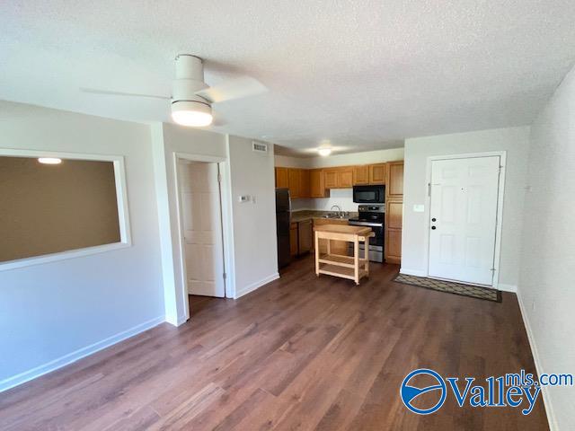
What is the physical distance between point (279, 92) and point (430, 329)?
9.65ft

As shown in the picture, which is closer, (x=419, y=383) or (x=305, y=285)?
(x=419, y=383)

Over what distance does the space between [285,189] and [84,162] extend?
327 cm

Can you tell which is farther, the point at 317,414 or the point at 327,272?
the point at 327,272

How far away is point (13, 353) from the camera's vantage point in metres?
2.21

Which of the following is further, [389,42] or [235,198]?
[235,198]

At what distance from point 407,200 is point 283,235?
95.1 inches

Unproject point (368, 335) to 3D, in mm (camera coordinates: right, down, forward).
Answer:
(894, 1319, 2779)

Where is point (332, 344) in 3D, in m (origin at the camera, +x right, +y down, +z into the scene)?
(0.48, 1.35, 2.65)

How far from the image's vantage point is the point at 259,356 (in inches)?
97.8

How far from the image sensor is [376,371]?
224cm

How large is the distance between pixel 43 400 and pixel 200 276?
81.7 inches

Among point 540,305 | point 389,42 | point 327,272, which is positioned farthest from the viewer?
point 327,272

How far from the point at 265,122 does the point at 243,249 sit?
1.91 m

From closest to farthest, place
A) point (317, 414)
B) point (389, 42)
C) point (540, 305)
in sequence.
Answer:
point (389, 42) < point (317, 414) < point (540, 305)

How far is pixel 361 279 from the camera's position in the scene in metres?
4.36

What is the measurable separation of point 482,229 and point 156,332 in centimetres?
474

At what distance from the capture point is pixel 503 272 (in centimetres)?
375

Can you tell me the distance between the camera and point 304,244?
20.0 ft

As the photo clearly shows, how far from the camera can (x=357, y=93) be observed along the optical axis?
2137 mm

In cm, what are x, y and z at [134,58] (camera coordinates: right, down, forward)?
(-90, -92, 149)

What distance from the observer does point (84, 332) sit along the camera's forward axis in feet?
8.52

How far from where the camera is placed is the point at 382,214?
17.4ft
